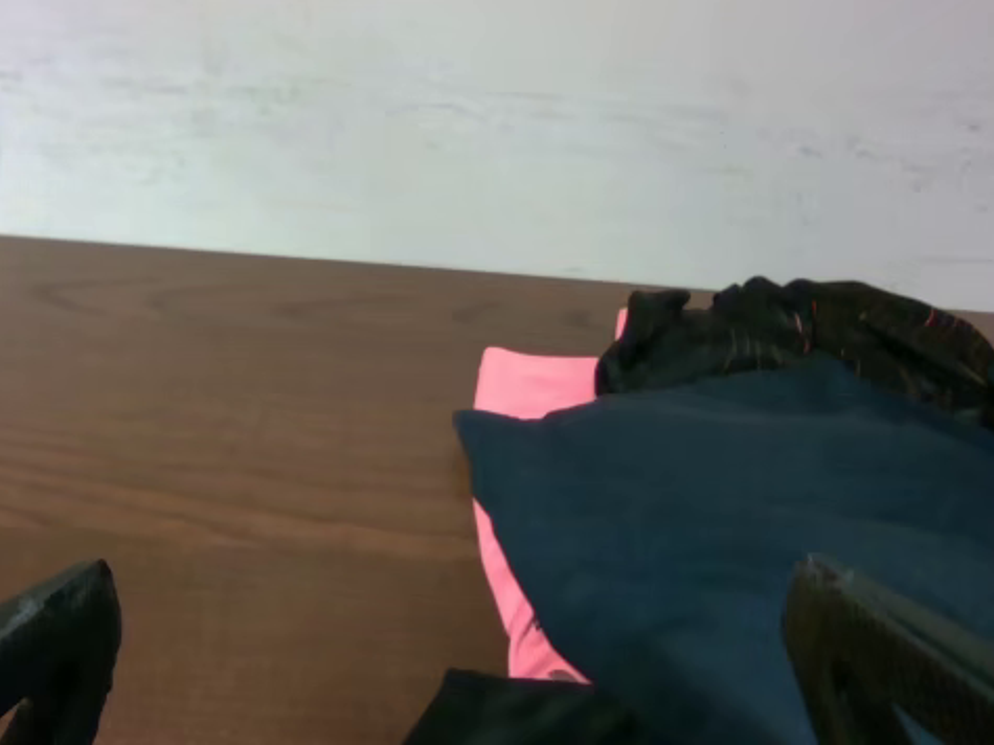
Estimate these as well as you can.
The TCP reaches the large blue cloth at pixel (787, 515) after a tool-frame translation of 14.7 cm to the right, 11.0 cm down and 16.9 cm forward.
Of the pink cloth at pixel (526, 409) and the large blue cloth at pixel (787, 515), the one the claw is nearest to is the large blue cloth.
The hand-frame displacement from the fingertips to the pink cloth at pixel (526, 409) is 4.8 cm to the right, 12.8 cm down and 30.1 cm forward.
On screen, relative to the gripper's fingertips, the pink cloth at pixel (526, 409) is higher.
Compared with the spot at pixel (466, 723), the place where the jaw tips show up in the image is higher.
